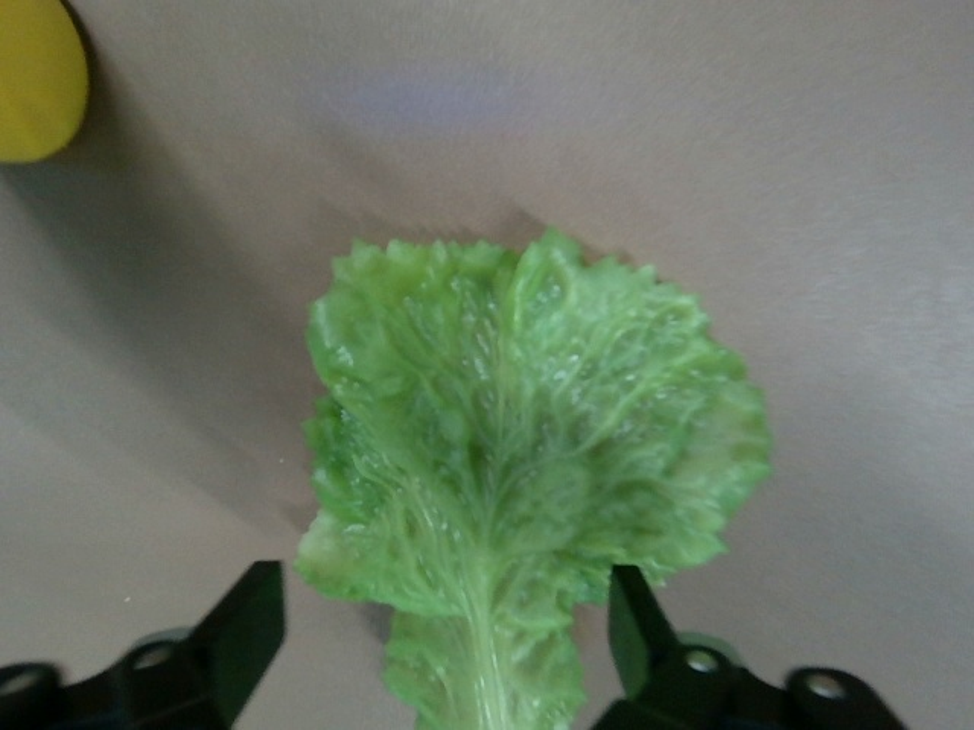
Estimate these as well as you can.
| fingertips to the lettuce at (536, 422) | 6 cm |
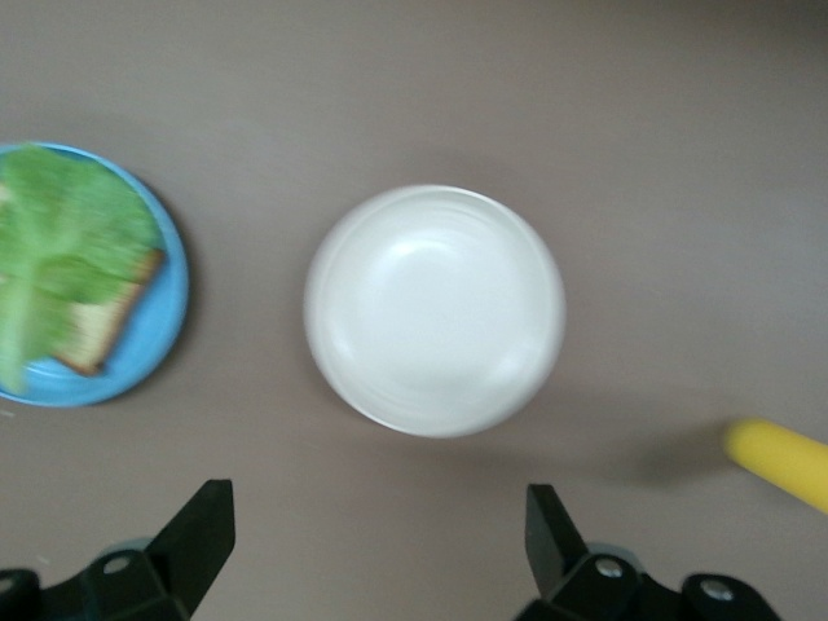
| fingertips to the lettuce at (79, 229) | 32 cm |
